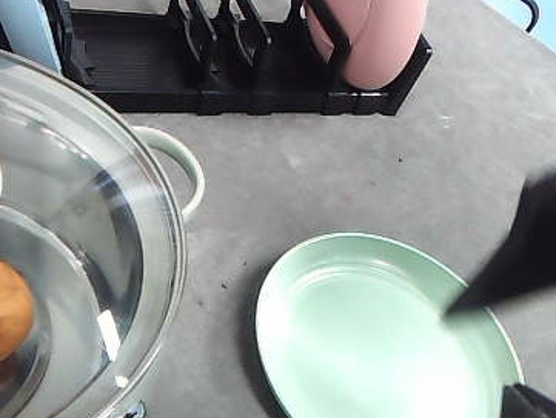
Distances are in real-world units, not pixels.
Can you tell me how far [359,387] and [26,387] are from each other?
0.745 ft

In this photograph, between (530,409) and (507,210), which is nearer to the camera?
(530,409)

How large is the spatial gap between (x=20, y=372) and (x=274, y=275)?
0.19 m

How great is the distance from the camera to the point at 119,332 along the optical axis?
0.32m

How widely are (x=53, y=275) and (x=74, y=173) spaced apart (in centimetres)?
7.0

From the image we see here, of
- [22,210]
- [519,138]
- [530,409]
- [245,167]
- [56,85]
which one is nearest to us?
[530,409]

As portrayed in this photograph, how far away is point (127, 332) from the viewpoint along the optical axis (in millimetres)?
315

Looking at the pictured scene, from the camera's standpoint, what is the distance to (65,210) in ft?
1.34

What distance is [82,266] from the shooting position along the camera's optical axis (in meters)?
0.42

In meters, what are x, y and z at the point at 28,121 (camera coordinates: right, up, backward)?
(-0.138, 0.049, -0.386)

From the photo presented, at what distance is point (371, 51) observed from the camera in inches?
24.58

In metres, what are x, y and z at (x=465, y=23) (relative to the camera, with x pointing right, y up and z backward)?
(0.240, 0.236, -0.919)

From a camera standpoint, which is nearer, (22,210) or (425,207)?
(22,210)

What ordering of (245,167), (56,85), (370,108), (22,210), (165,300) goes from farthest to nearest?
(370,108)
(245,167)
(22,210)
(56,85)
(165,300)

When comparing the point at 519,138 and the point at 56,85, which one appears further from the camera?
the point at 519,138

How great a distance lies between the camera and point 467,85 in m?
0.82

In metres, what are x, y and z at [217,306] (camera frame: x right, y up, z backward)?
(-0.043, -0.070, -0.498)

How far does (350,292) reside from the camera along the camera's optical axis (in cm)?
54.8

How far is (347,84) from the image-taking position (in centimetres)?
68.2

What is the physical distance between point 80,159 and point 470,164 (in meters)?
0.45

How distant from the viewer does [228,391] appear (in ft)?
1.49

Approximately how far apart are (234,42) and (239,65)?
26mm

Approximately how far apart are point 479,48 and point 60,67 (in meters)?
0.55
